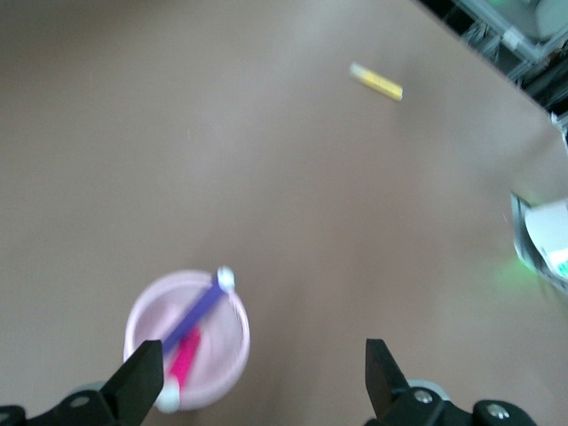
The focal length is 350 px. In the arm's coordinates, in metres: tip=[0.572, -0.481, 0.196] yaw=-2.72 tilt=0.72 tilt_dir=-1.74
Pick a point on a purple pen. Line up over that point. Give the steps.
Purple pen: pixel (222, 280)
Going straight down, the gripper lands at: (206, 366)
Offset right in the picture: about 0.003 m
Offset up in the picture: about 0.063 m
Picture right, in the arm's axes = (cos(yaw), sin(yaw)) = (cos(-2.72), sin(-2.72)) = (-0.912, -0.409)
Picture up, in the arm's axes = (-sin(yaw), cos(yaw)) = (0.409, -0.912)
Move = offset right * picture right + offset up * picture up = 0.003 * (-0.912, -0.409) + 0.063 * (0.409, -0.912) = (0.023, -0.059) m
New position = tip + move = (0.572, -0.481) + (0.023, -0.059) = (0.595, -0.540) m
Distance to move = sqrt(0.023^2 + (-0.059)^2) = 0.063 m
Lined up before the move (within 0.02 m)? 0.063 >= 0.02, so no
